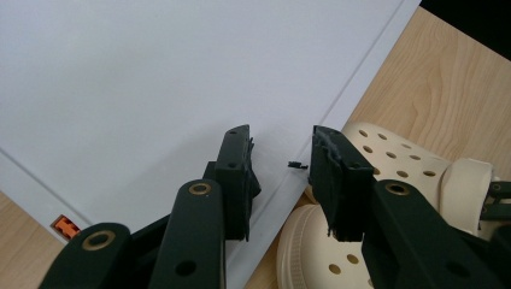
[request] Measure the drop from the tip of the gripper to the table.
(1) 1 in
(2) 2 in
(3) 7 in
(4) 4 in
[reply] (3) 7 in
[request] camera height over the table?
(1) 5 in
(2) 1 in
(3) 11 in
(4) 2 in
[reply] (3) 11 in
